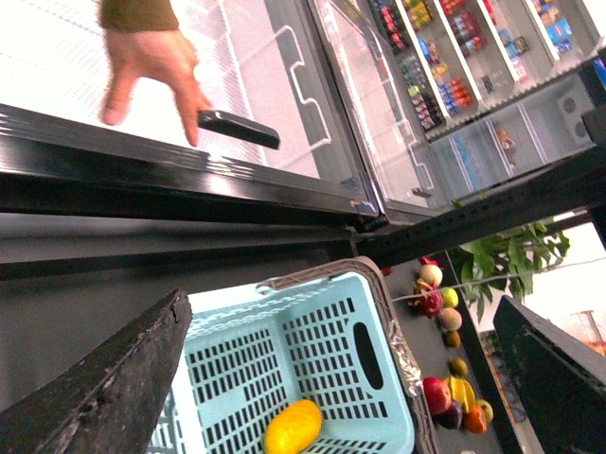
- From the camera's point of view, how much farther is the basket at <285, 359> than the point at <384, 434>? If something is missing from the image, reply 'not visible'.
- 4.2 inches.
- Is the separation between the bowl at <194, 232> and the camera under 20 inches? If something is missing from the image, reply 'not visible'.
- not visible
- Length of the straight line joining the point at <323, 282> and the mango at <292, 427>? If something is missing from the image, reply 'not visible'.
- 9.5 inches.
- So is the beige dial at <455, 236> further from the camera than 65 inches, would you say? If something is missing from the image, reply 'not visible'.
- not visible
